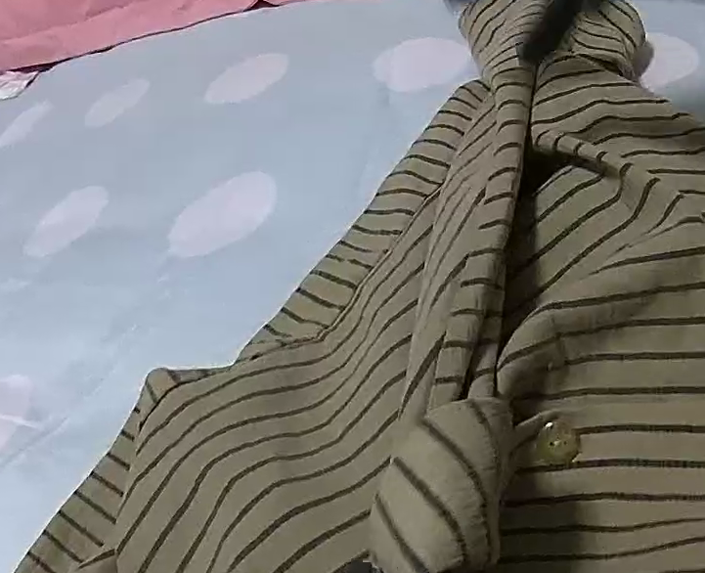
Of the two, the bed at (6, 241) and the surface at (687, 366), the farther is the bed at (6, 241).
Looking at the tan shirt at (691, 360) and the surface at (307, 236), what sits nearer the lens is the tan shirt at (691, 360).
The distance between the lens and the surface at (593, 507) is 20.0 cm.
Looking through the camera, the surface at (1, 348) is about 40.9 cm away.
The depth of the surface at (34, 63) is 82.0 cm.
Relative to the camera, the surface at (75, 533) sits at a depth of 26.5 cm.
